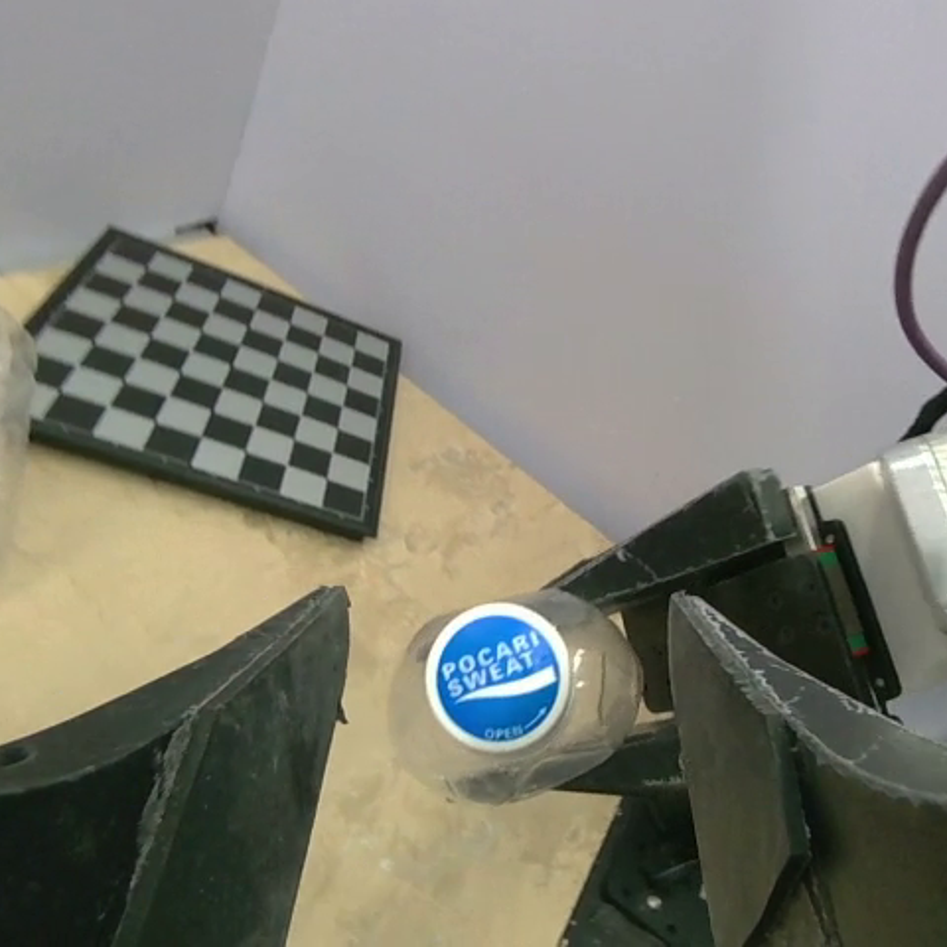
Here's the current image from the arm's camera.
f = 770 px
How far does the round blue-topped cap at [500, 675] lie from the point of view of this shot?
153 millimetres.
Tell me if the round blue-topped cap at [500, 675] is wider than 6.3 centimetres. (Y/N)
N.
